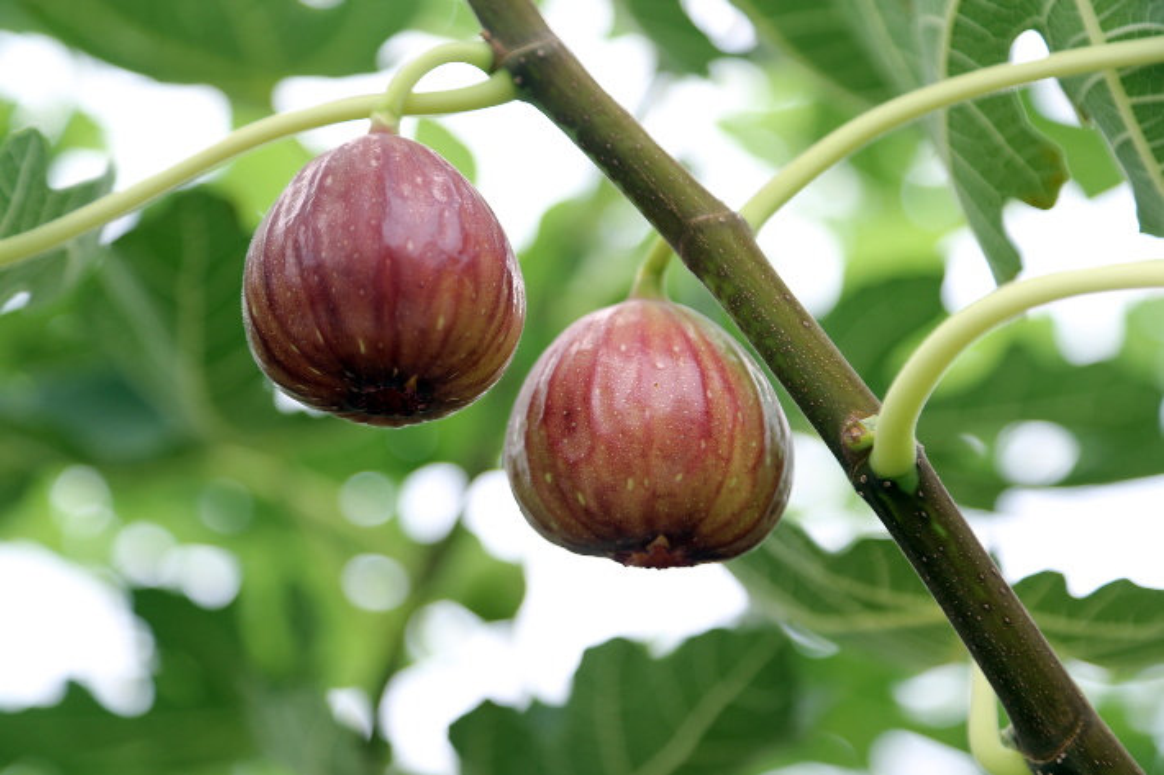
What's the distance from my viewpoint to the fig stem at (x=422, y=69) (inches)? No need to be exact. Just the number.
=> 12
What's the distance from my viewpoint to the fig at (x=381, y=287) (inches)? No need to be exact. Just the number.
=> 11
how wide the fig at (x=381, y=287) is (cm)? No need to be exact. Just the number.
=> 5
